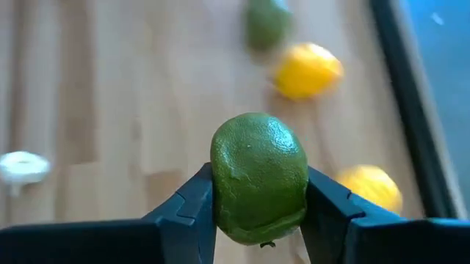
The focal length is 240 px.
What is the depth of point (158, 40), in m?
0.263
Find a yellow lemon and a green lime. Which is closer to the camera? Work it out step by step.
Yellow lemon: at (309, 70), depth ≈ 21.6 cm
Green lime: at (258, 158), depth ≈ 8.4 cm
Comparison: 8.4 < 21.6
Answer: green lime
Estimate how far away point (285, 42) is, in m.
0.270
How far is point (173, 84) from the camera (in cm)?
25.4
